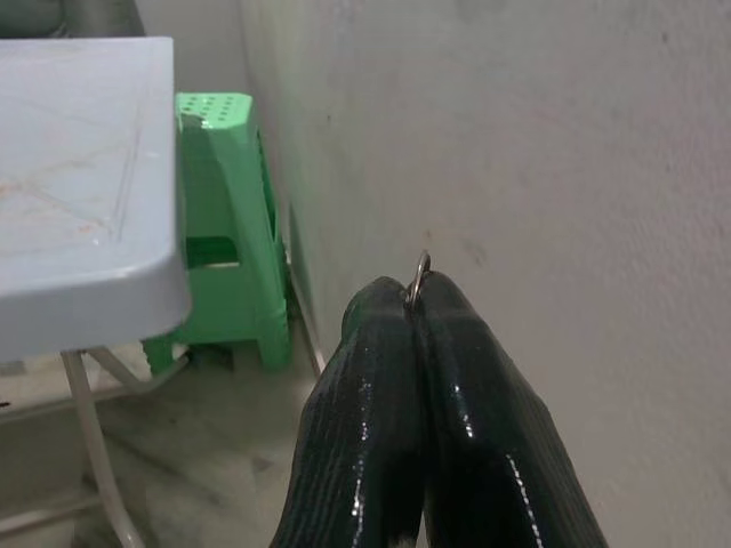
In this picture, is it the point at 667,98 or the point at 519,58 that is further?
the point at 519,58

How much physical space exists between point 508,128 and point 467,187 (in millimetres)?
59

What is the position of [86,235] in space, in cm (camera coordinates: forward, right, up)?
(25.5, -15.3, 1.8)

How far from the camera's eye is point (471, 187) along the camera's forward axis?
30.5cm

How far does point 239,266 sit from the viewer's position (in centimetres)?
95.0

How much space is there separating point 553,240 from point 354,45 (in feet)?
1.129

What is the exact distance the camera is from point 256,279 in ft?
3.186

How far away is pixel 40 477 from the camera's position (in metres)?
0.874

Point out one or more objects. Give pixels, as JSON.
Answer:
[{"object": "keys", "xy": [420, 276]}]

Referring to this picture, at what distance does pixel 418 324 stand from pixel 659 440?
0.183 metres

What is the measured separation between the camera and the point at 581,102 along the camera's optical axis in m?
0.205

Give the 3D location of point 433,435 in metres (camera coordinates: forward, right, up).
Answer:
(0.063, 0.009, -0.022)

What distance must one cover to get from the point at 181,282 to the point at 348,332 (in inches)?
7.98

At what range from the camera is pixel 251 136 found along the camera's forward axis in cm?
87.7

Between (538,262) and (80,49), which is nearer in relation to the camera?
(538,262)

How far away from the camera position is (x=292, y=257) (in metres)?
1.150

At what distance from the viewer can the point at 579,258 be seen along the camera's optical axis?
0.224 m

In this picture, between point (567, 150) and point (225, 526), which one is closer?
point (567, 150)
